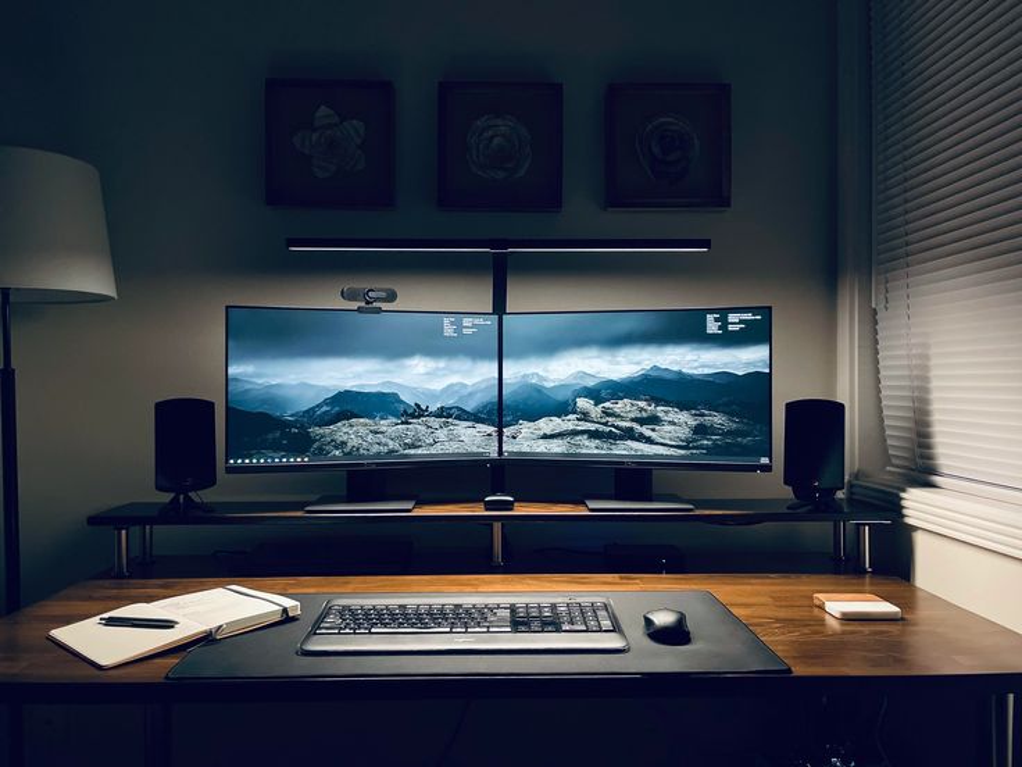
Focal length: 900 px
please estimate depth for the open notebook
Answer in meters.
About 1.31 m.

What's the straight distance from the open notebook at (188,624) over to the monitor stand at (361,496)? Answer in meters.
About 0.51 m.

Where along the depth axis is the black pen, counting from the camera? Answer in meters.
About 1.32 m.

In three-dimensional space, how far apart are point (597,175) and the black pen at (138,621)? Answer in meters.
About 1.25 m.

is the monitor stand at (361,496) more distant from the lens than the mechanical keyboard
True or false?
True.

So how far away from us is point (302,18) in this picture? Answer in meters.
About 1.92 m.

